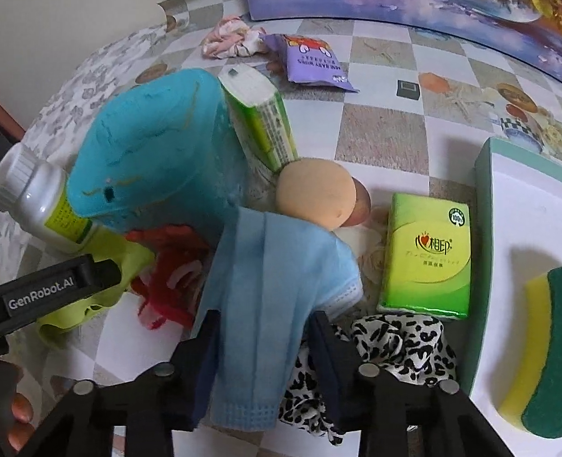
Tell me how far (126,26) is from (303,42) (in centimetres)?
50.5

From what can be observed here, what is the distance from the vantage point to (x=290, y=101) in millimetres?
214

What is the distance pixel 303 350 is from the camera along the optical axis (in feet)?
0.367

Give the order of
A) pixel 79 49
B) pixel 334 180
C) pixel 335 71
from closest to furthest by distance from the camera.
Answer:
1. pixel 334 180
2. pixel 335 71
3. pixel 79 49

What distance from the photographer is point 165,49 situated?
323 mm

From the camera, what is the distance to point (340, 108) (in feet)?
0.660

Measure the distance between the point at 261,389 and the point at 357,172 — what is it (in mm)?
140

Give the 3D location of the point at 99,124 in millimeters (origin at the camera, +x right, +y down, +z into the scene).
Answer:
(-95, -57, 116)

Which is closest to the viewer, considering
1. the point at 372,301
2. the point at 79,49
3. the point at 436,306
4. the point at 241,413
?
the point at 241,413

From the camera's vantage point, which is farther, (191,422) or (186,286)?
(186,286)

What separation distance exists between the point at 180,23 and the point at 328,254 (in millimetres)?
472

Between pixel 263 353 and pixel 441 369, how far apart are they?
3.48 inches

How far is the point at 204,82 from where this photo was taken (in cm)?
11.2

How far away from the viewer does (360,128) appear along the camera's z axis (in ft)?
0.622

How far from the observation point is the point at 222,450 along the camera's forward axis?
118mm

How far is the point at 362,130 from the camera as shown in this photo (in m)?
0.189

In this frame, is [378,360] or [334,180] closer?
[378,360]

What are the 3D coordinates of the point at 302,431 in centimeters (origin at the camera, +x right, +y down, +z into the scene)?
(1.3, 10.7, 11.8)

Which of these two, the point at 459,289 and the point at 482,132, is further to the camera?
the point at 482,132

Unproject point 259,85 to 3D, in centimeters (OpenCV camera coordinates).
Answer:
(-1.1, -7.9, 13.7)

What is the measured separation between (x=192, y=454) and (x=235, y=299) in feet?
0.368

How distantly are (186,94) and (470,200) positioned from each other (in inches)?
6.98

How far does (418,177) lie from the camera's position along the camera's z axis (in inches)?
6.51
